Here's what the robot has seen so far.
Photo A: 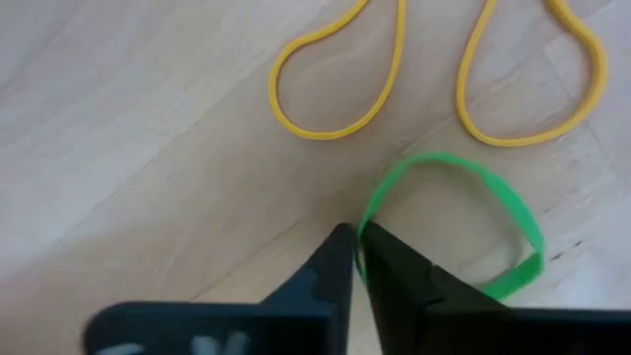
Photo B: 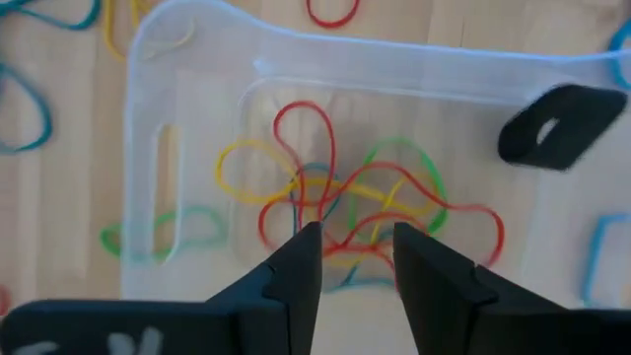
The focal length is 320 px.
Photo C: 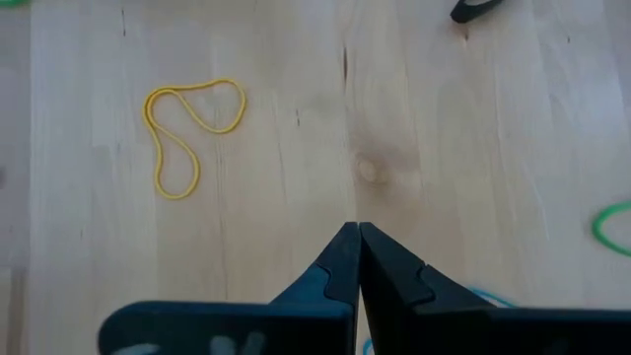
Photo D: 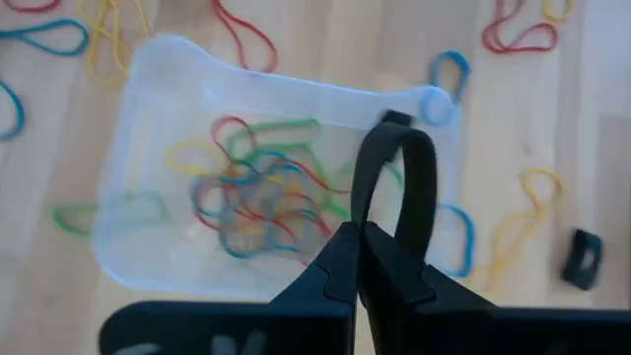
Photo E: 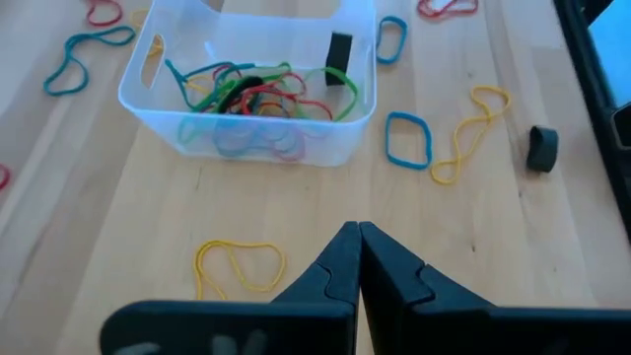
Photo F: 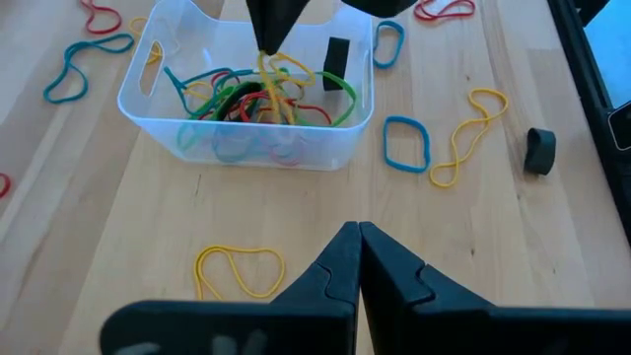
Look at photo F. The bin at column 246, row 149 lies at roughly 27.4 cm from the camera.
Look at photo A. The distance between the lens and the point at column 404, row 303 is 6.4 cm.
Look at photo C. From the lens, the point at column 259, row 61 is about 23.1 cm away.
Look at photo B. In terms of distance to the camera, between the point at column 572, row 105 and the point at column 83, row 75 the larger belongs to the point at column 83, row 75.
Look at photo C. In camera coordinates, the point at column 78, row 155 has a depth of 23.1 cm.
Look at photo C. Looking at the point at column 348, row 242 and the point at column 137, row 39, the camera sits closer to the point at column 348, row 242.
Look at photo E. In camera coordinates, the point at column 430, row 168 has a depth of 30.8 cm.
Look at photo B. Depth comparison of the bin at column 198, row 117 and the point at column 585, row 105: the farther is the bin at column 198, row 117.
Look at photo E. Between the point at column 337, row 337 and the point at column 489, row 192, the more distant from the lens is the point at column 489, row 192.
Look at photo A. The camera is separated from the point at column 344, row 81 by 9.6 cm.
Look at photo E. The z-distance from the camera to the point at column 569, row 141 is 32.5 cm.
